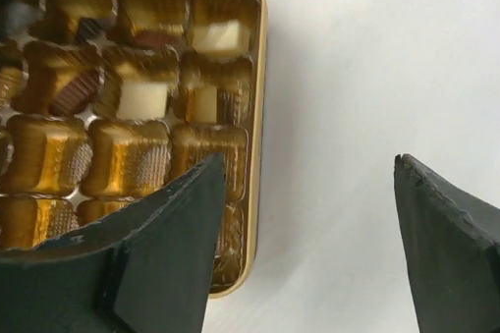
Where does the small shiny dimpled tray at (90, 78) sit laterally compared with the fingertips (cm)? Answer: 13.0 cm to the left
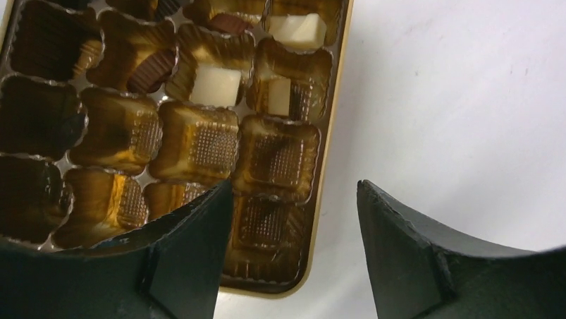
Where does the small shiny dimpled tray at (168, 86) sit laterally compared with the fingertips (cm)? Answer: 6.7 cm to the left
